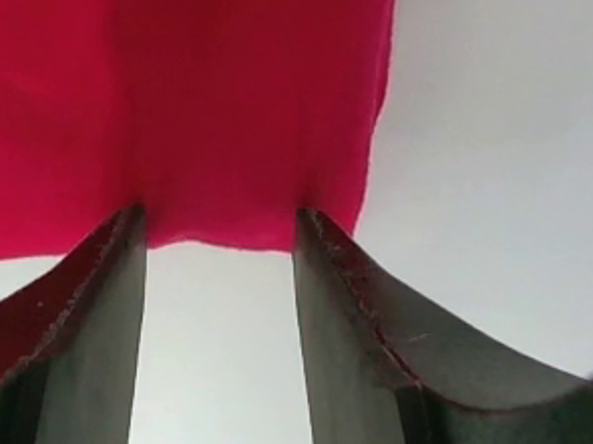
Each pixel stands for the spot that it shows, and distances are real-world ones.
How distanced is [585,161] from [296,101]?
0.069 m

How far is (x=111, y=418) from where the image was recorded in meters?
0.109

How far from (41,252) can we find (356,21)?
8.7 centimetres

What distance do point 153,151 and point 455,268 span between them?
0.271 ft

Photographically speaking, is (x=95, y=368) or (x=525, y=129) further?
(x=525, y=129)

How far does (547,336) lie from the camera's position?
21.0 cm

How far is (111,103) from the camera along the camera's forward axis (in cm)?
15.0

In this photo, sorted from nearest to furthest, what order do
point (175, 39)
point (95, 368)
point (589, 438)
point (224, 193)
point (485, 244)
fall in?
1. point (589, 438)
2. point (95, 368)
3. point (175, 39)
4. point (224, 193)
5. point (485, 244)

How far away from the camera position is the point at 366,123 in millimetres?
155

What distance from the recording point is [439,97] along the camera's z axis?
0.169m

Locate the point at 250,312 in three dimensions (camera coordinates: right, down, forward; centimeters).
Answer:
(-1.3, 2.4, 21.5)

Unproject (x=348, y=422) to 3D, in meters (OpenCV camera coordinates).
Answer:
(0.005, 0.022, 0.090)

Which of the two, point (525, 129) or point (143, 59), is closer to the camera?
point (143, 59)

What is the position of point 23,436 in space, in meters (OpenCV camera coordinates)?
(-0.022, 0.017, 0.063)

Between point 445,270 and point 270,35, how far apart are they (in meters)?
0.083

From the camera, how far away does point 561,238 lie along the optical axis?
0.191 m

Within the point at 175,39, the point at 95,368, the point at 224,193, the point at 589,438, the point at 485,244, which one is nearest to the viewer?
the point at 589,438

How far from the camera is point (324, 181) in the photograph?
16.3 cm

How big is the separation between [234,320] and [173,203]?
0.202 feet

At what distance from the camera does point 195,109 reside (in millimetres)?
152

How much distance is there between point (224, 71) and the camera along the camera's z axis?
147mm

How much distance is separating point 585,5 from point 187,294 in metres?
0.121
